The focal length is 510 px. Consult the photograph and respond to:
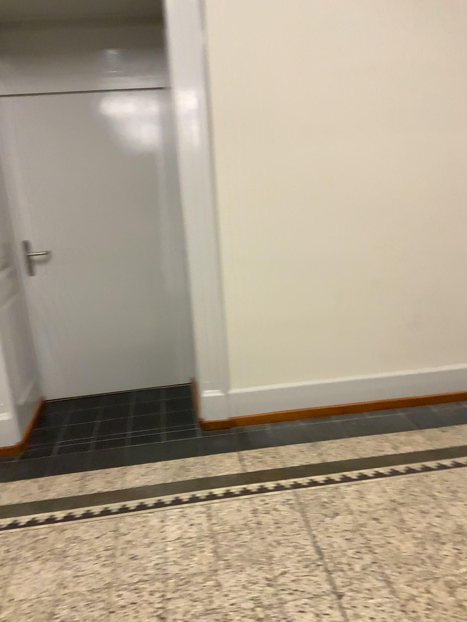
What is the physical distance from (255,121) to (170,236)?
0.96 metres

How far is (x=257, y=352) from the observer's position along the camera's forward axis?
300cm

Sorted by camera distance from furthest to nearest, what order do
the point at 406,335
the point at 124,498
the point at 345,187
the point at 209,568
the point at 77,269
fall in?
the point at 77,269, the point at 406,335, the point at 345,187, the point at 124,498, the point at 209,568

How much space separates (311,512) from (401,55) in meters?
2.31

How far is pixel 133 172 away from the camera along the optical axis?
10.7 feet

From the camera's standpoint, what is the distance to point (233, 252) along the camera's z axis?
2.84 meters

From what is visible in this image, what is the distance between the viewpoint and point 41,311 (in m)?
3.42

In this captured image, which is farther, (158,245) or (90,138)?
(158,245)

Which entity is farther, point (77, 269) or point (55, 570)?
point (77, 269)

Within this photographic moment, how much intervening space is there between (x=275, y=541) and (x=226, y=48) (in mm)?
2292

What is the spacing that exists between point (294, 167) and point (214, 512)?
1777 millimetres

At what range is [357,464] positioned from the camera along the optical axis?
2.60 meters

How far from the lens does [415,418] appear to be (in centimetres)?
301

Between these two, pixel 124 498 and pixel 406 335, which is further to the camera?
pixel 406 335

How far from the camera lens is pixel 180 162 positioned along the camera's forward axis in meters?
2.62

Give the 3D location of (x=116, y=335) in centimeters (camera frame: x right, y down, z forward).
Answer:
(-79, 21, 354)

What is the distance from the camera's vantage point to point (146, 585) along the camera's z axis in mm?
1928

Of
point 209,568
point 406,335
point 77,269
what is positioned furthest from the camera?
point 77,269

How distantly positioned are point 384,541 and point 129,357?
6.91 ft

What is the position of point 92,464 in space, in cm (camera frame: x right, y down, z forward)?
(-74, 85, 273)

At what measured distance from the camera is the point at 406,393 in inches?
125

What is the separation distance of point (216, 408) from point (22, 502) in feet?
3.69

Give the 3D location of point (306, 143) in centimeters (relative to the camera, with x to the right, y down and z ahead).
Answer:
(39, -85, 273)
